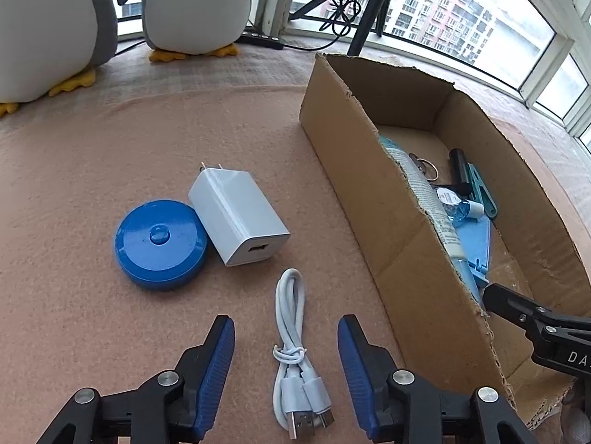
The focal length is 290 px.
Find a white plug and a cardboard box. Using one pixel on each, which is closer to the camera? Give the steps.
White plug: at (239, 219), depth ≈ 12.8 cm
Cardboard box: at (463, 350), depth ≈ 9.7 cm
Depths: 9.7 < 12.8
Closer: cardboard box
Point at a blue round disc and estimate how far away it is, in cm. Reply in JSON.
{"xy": [160, 240], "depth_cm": 13.3}
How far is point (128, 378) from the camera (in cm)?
10.8
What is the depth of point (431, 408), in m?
0.061
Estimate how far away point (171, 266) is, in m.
0.128
